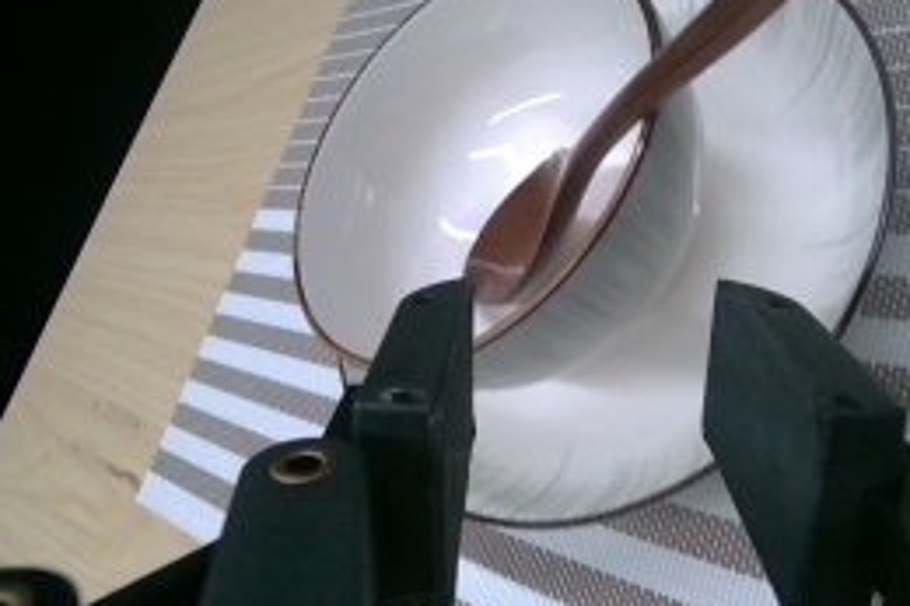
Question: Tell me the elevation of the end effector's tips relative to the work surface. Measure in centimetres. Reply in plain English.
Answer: The fingertips are 10 centimetres off the work surface.

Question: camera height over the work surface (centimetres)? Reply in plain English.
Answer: The camera is 19 centimetres above the work surface.

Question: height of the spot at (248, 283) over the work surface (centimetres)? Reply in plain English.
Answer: Relative to the work surface, the height of the spot at (248, 283) is 0 centimetres.

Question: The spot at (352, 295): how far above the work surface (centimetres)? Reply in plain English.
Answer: The spot at (352, 295) is 6 centimetres above the work surface.

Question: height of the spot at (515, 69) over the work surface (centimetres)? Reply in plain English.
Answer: Relative to the work surface, the height of the spot at (515, 69) is 5 centimetres.

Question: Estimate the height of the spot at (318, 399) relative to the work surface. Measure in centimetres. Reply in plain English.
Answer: Relative to the work surface, the height of the spot at (318, 399) is 0 centimetres.

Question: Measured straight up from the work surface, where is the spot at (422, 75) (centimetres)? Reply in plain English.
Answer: Measured up from the work surface, the spot at (422, 75) is at 7 centimetres.

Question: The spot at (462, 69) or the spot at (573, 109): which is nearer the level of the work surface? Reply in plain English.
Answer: Of the spot at (462, 69) and the spot at (573, 109), the spot at (573, 109) is lower.

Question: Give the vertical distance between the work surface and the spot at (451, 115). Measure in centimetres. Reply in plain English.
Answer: Measured up from the work surface, the spot at (451, 115) is at 5 centimetres.

